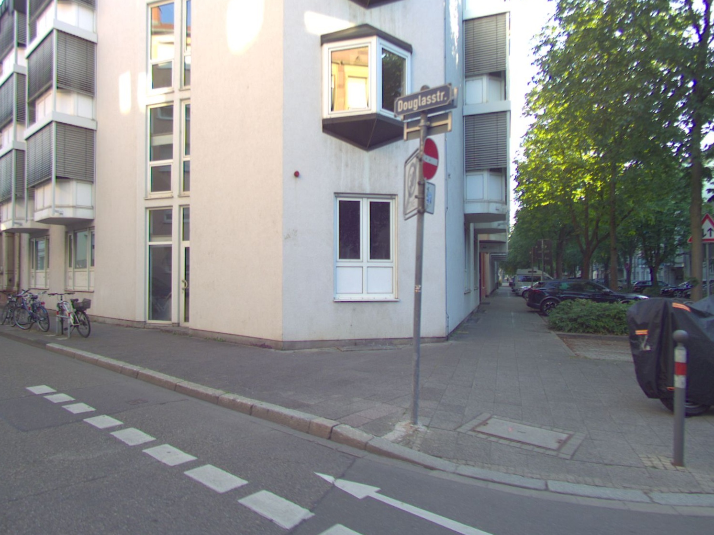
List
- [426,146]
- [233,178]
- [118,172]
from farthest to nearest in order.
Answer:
[118,172]
[233,178]
[426,146]

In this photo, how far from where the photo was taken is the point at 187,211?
13.0 meters

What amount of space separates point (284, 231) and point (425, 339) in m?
3.58

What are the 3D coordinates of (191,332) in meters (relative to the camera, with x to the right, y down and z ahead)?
(-3.93, 1.50, 11.03)

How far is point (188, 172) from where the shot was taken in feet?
36.7

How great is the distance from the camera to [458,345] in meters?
9.69

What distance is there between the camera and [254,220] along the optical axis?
965 cm

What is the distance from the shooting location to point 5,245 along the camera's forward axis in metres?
21.6

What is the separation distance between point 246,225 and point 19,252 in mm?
16750

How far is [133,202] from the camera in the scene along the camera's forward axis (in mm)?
13113

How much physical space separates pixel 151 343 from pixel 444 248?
679cm

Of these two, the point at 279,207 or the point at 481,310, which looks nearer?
the point at 279,207

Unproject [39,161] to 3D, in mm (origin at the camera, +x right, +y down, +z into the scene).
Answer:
(-10488, -3424, 14843)

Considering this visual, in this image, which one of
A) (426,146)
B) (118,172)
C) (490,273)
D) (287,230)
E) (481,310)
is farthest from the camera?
(490,273)

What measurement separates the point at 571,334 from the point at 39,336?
13.7 metres

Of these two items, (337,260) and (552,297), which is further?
(552,297)

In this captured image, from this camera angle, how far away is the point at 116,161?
1392 centimetres

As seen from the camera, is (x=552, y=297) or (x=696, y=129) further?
(x=552, y=297)

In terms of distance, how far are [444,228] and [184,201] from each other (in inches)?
275

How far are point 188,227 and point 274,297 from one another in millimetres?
3404

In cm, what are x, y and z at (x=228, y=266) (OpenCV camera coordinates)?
(-280, -2, 1018)

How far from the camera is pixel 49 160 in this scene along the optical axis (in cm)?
1430

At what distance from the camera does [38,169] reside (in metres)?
15.3
